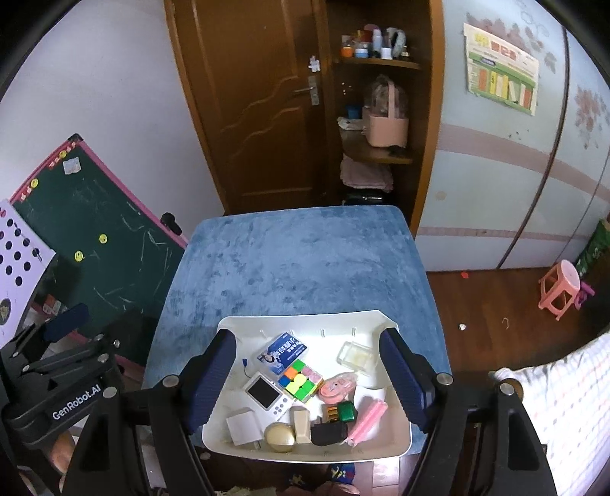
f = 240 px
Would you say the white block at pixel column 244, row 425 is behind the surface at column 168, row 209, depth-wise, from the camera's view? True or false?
false
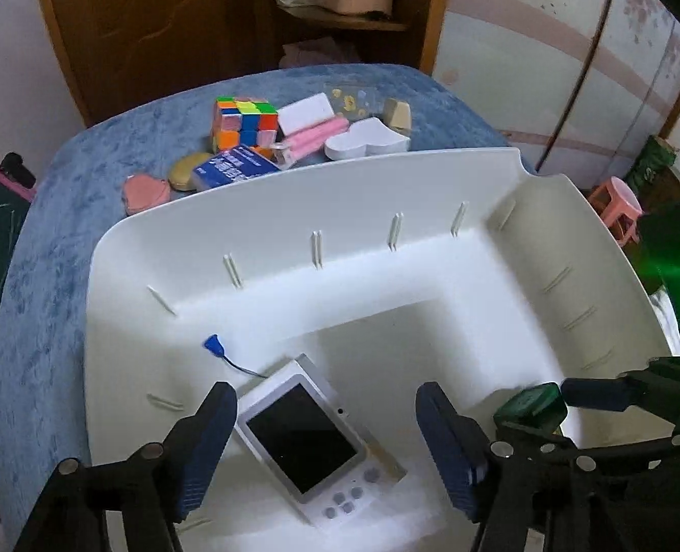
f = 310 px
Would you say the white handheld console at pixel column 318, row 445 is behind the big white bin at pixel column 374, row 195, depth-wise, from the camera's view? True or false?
false
